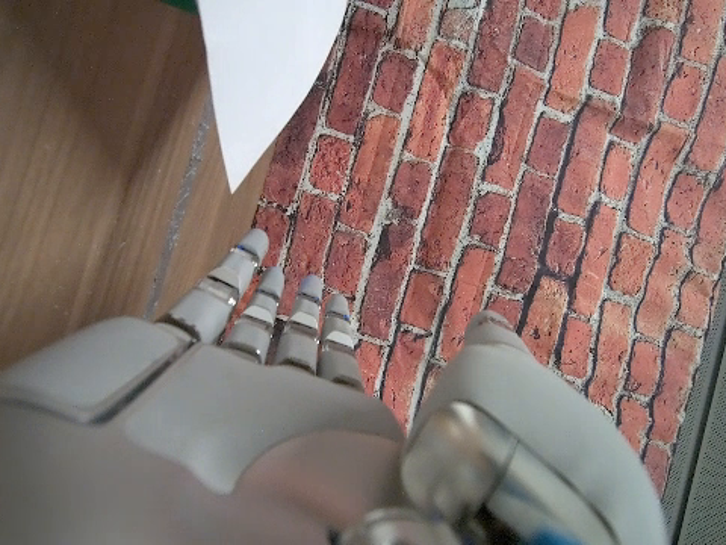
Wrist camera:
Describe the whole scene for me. A light grey robotic hand with jointed fingers reaches in from the bottom of the view. Beneath it is a creased sheet or cloth with a red brick print, next to a brown wood-grain surface. A plain white pointed piece, like paper, comes in from the top.
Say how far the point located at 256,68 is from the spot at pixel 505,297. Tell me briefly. Somewhere around 21.0in.
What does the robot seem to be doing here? It seems to be reaching over the brick-print material, but the exact task isn't clear from this frame.
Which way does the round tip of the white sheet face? It's not round, the tip is pointed.
